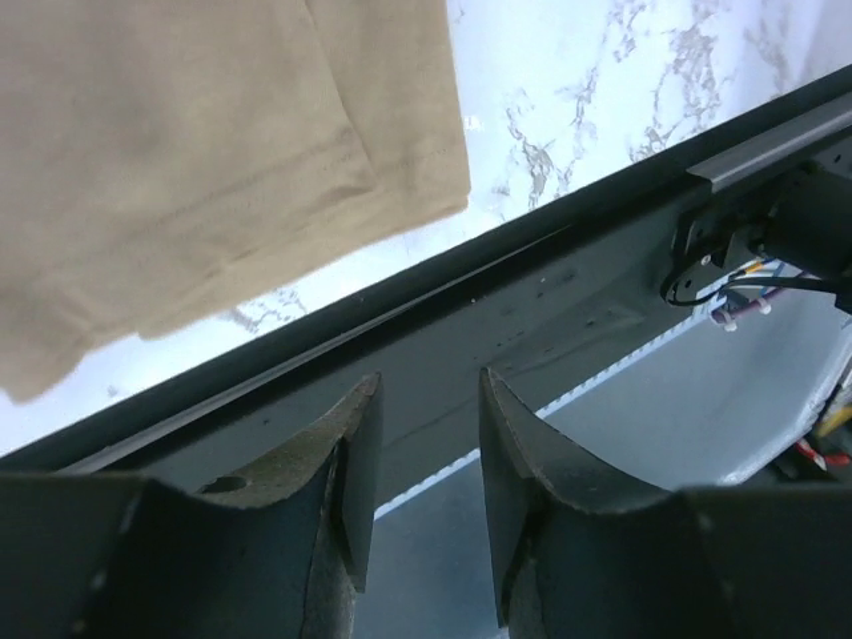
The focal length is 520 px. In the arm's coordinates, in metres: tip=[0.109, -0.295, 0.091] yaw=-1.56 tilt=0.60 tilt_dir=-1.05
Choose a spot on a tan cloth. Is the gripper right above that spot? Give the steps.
Tan cloth: pixel (200, 152)
Going straight down, the gripper lands at: (320, 267)
Gap right in the picture ~ -0.034 m
Gap up in the picture ~ 0.051 m
Picture right, in the arm's axes = (cos(yaw), sin(yaw)) = (cos(-1.56), sin(-1.56)) = (0.011, -1.000)
Picture up, in the arm's axes = (-sin(yaw), cos(yaw)) = (1.000, 0.011)
Move = gap right * picture right + gap up * picture up = -0.034 * (0.011, -1.000) + 0.051 * (1.000, 0.011) = (0.051, 0.035) m
Goal = tip + move = (0.109, -0.295) + (0.051, 0.035) = (0.160, -0.260) m
Distance to move = sqrt(0.051**2 + 0.035**2) = 0.062 m
Lined up (within 0.02 m)? 0.062 >= 0.02, so no
